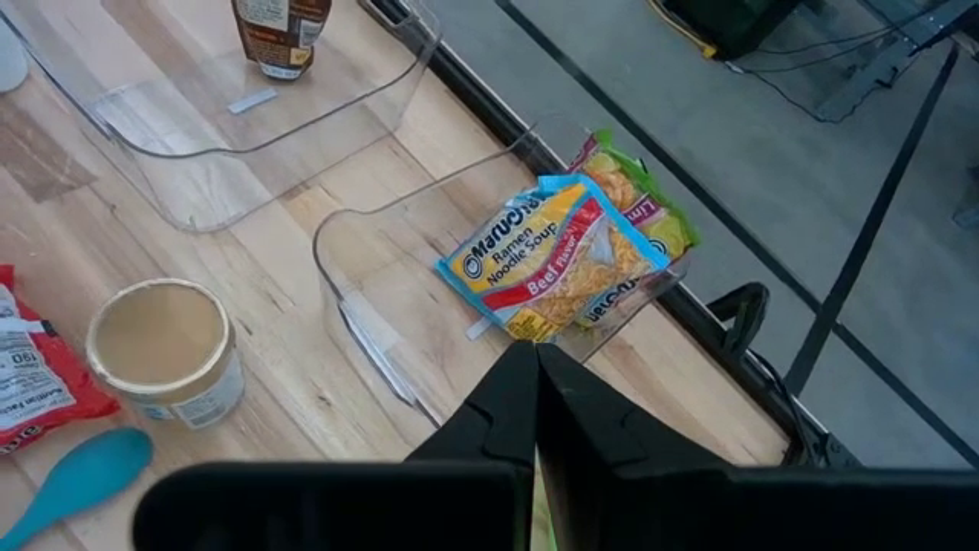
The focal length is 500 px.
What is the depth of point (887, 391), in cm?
190.3
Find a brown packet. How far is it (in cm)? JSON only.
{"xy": [280, 23], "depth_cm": 41.4}
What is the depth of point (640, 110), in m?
2.16
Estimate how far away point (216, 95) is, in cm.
42.9
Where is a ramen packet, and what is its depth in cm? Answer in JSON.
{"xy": [559, 247], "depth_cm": 36.7}
